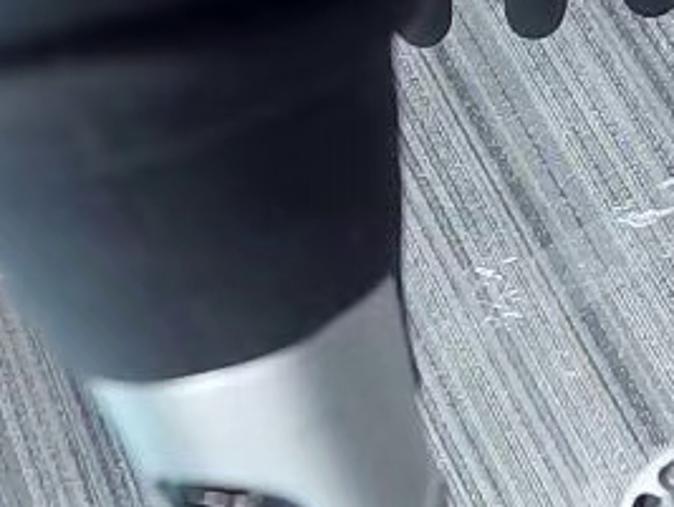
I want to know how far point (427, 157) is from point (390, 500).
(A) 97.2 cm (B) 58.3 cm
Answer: B
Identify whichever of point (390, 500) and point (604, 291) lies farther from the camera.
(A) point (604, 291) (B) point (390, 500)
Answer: A
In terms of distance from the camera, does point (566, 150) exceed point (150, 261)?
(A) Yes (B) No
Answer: A
